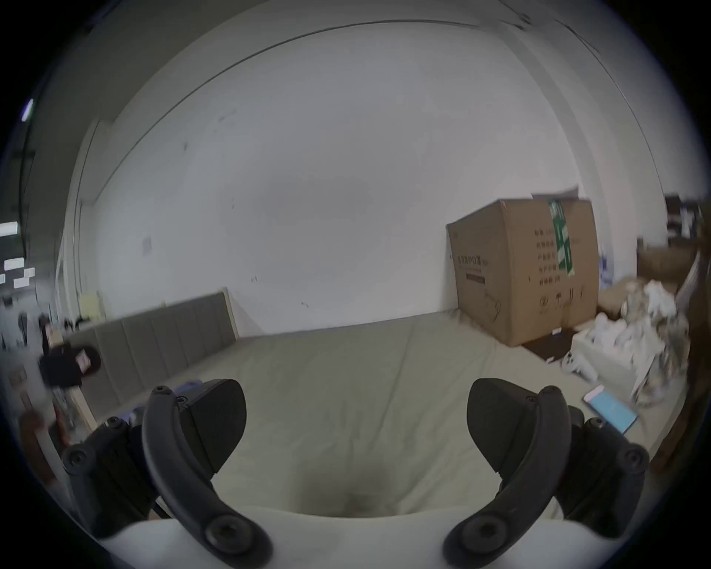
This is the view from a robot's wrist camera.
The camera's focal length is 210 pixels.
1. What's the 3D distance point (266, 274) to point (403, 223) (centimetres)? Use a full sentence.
Going straight from point (266, 274) to point (403, 223) covers 92.9 cm.
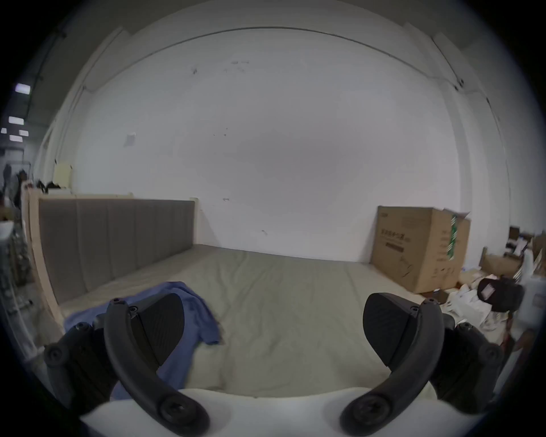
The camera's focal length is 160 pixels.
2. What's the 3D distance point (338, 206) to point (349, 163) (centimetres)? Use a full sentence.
Going straight from point (338, 206) to point (349, 163) covers 37.4 cm.
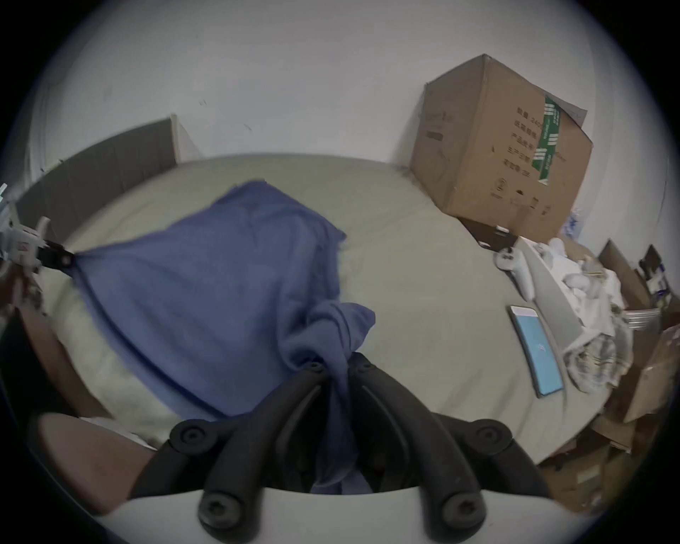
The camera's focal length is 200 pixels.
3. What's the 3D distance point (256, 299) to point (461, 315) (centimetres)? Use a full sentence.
Going straight from point (256, 299) to point (461, 315) covers 26.8 cm.
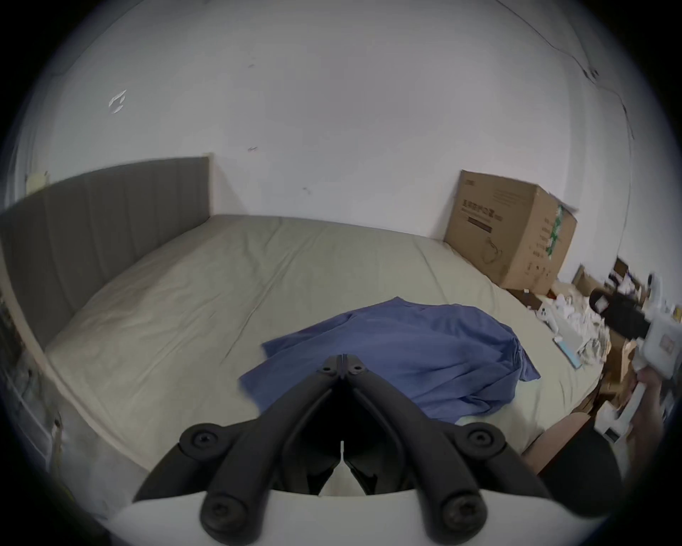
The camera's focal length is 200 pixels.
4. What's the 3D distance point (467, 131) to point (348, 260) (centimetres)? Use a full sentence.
Going straight from point (467, 131) to point (348, 260) covers 119.2 cm.
